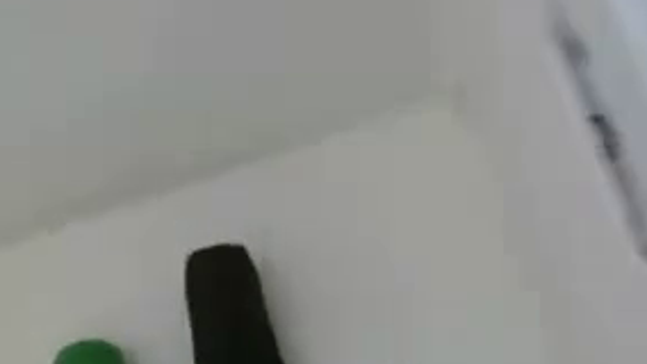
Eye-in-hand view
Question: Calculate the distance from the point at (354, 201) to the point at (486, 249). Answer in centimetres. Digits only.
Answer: 7.1

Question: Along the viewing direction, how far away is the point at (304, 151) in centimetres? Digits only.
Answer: 40.9

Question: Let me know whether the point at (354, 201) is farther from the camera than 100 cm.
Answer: no

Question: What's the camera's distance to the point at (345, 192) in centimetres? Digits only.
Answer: 39.9

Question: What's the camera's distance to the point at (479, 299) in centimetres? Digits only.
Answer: 36.5

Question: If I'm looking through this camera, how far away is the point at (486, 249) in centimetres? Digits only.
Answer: 37.3

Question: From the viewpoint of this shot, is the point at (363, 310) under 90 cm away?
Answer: yes

